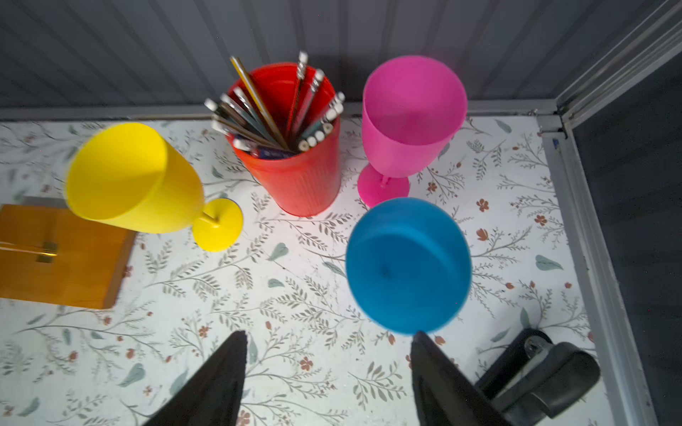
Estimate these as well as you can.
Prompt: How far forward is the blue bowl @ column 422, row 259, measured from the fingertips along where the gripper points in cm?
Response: 10.2 cm

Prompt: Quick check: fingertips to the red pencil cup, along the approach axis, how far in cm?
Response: 16.0 cm

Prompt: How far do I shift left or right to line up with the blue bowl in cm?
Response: 8.3 cm right

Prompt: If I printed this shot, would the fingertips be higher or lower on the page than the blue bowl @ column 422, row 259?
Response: lower

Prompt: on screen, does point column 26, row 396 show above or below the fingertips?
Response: below

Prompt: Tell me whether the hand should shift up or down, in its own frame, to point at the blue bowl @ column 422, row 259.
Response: down

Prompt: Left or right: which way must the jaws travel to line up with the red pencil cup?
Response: left

